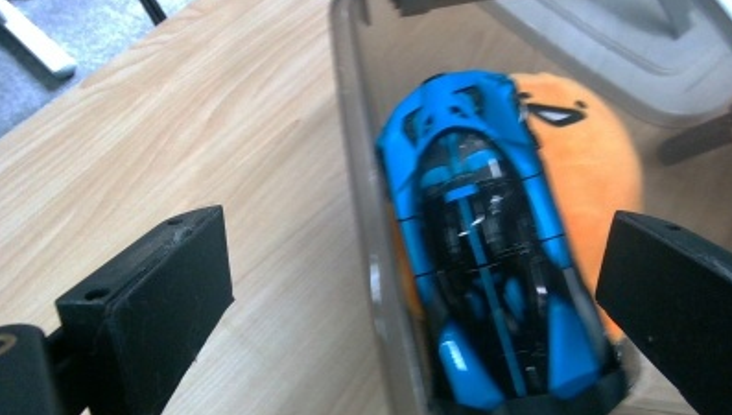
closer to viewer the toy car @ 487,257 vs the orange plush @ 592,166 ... the toy car
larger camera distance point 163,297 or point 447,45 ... point 447,45
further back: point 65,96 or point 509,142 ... point 65,96
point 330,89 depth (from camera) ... 0.33m
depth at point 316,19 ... 0.37m
